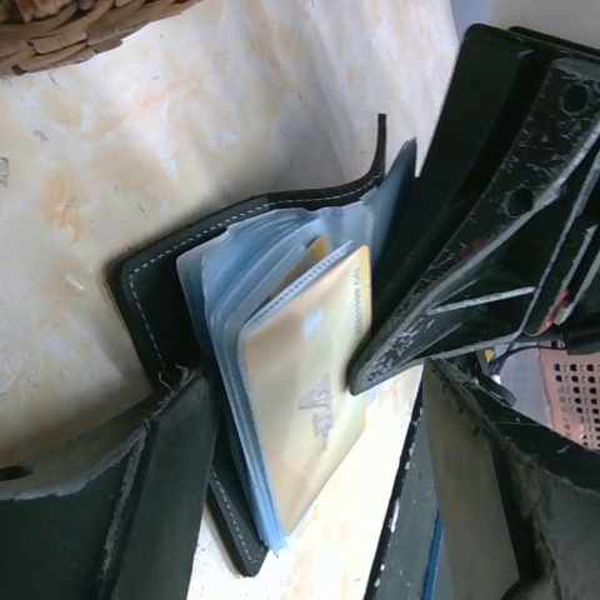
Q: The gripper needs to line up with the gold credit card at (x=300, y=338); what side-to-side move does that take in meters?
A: left 0.005 m
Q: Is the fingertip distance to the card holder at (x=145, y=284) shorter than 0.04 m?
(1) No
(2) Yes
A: (1)
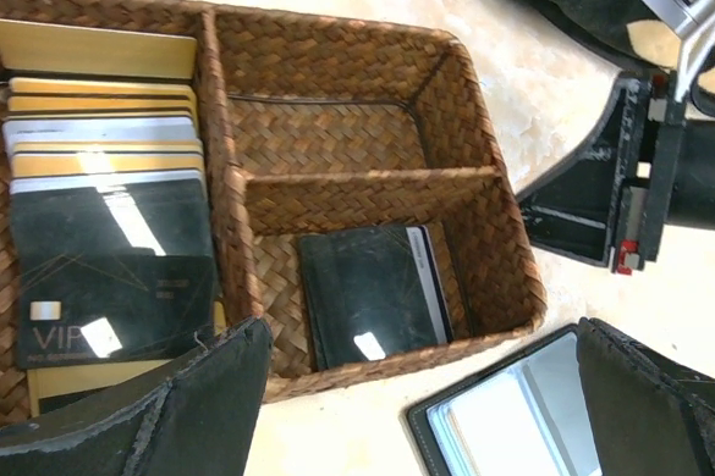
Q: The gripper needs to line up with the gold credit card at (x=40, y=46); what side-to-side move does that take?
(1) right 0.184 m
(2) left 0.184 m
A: (2)
